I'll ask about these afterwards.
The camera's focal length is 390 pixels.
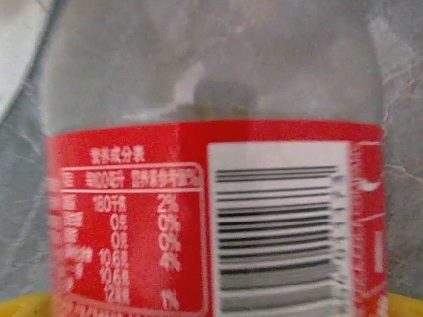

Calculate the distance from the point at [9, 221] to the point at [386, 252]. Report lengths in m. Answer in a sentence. Taking depth into account, the point at [9, 221] and the point at [386, 252] are 0.118 m apart.
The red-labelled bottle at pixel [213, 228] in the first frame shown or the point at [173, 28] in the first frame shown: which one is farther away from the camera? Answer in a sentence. From the camera's viewpoint, the farther of the red-labelled bottle at pixel [213, 228] in the first frame shown and the point at [173, 28] in the first frame shown is the point at [173, 28] in the first frame shown.
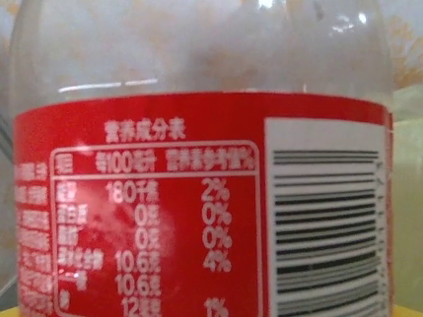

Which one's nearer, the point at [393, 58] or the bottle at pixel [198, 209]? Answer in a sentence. In the depth comparison of the point at [393, 58] and the bottle at pixel [198, 209], the closer one is the bottle at pixel [198, 209].
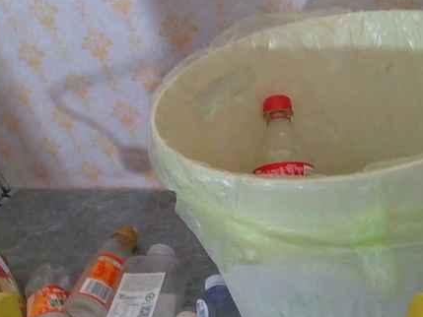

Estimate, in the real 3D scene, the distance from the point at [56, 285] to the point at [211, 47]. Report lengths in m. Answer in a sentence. Going straight from the point at [56, 285] to the point at [211, 47] covers 0.378 m.
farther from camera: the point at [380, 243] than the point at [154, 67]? no
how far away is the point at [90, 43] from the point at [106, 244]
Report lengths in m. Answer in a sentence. The point at [90, 43] lies at a distance from the point at [106, 244] of about 0.311 m.
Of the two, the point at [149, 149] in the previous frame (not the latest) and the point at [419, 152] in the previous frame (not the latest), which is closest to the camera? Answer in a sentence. From the camera's viewpoint, the closer of the point at [149, 149] in the previous frame (not the latest) and the point at [419, 152] in the previous frame (not the latest) is the point at [149, 149] in the previous frame (not the latest).
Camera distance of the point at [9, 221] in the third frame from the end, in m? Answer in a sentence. The camera sees the point at [9, 221] in the third frame from the end at a depth of 0.130 m.
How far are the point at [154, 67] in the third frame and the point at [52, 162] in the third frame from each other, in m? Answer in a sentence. Between the point at [154, 67] in the third frame and the point at [52, 162] in the third frame, the distance is 0.360 m.
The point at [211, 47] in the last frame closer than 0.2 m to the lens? no
